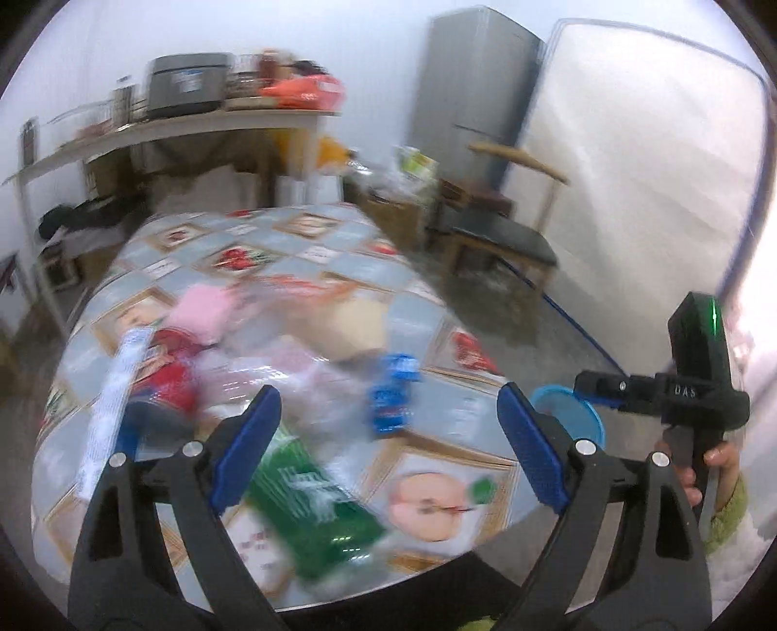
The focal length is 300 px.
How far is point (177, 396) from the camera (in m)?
0.193
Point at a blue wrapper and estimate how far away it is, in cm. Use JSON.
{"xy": [394, 393], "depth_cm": 26.5}
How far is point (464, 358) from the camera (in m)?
0.361
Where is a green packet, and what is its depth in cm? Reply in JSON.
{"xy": [311, 505], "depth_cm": 14.4}
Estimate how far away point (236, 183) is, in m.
1.175
